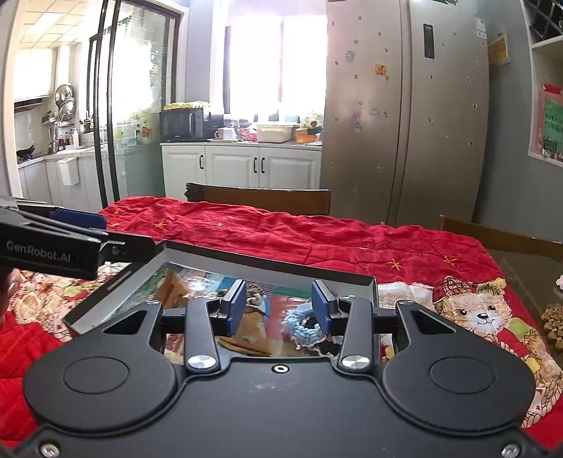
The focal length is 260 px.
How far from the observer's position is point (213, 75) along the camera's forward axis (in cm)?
203.3

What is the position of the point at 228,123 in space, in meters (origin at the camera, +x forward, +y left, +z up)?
(2.069, 0.438, 0.831)

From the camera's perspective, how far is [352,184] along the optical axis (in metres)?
1.334

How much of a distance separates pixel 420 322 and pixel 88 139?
3.905m

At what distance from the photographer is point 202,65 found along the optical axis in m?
2.026

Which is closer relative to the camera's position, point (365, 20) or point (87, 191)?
point (365, 20)

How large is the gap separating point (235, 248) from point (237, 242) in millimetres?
24

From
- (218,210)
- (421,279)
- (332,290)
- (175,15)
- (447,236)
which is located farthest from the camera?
(175,15)

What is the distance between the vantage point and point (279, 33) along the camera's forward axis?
1837mm

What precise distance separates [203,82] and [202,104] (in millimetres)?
316

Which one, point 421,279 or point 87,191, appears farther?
point 87,191

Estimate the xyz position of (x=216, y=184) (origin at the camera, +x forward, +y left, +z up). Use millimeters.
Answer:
(1966, 487, 293)

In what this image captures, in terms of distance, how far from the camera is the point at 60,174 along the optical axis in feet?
7.465

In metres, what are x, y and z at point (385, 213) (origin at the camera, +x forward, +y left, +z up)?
(1.327, -0.563, 0.047)

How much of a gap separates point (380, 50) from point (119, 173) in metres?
1.985

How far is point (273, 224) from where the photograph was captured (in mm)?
549

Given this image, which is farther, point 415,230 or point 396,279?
point 415,230

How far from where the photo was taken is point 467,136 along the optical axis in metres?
1.055

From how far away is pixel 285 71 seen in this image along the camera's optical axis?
1966mm

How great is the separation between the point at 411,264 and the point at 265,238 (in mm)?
265

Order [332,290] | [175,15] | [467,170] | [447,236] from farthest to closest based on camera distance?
[175,15], [467,170], [447,236], [332,290]

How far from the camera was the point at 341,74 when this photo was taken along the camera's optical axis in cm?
114.3

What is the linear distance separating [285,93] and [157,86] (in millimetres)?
1153
